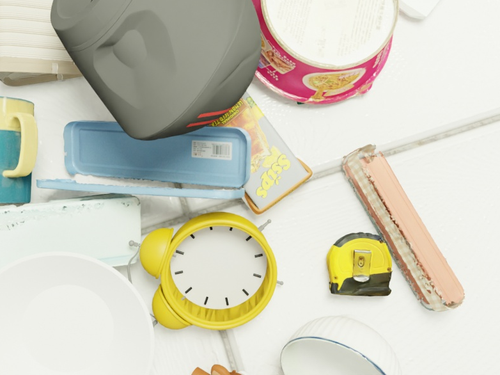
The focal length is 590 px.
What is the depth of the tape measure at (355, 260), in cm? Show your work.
Opposite edges: (326, 264), (392, 264)
Physical size ≈ 6.7 cm
Size in pixels = 392 − 326 = 66 px
Depth = focal length × physical size ÷ size in pixels = 590 × 6.7 ÷ 66 = 59.9 cm
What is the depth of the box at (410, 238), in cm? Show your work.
Opposite edges: (354, 150), (449, 309)
Physical size ≈ 19.3 cm
Size in pixels = √((449 − 354)² + (309 − 150)²) = 185 px
Depth = focal length × physical size ÷ size in pixels = 590 × 19.3 ÷ 185 = 61.6 cm
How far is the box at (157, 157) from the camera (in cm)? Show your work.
Opposite edges: (36, 182), (244, 193)
Physical size ≈ 20.5 cm
Size in pixels = √((244 − 36)² + (193 − 182)²) = 208 px
Depth = focal length × physical size ÷ size in pixels = 590 × 20.5 ÷ 208 = 58.1 cm
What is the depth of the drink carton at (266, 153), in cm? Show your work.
Opposite edges: (218, 118), (284, 197)
Physical size ≈ 10.8 cm
Size in pixels = √((284 − 218)² + (197 − 118)²) = 103 px
Depth = focal length × physical size ÷ size in pixels = 590 × 10.8 ÷ 103 = 61.9 cm
